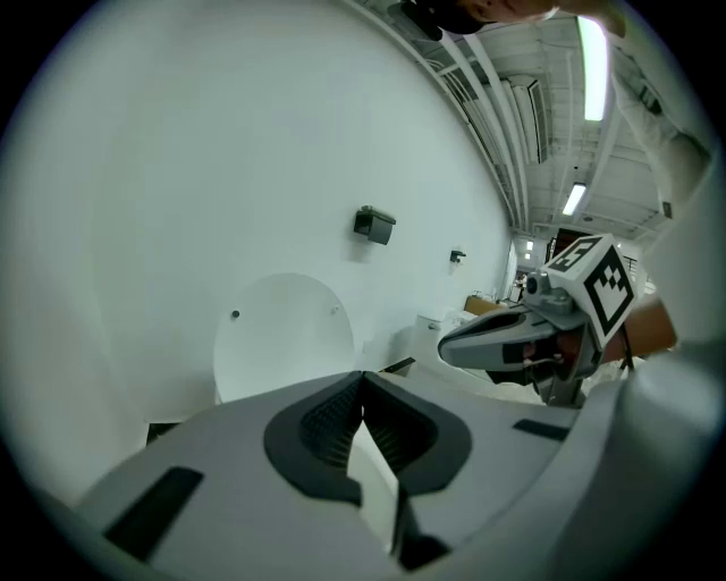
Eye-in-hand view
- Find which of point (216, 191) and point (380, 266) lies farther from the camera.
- Point (380, 266)
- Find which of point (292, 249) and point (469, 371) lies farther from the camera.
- Point (469, 371)
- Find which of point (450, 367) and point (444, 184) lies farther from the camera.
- Point (444, 184)
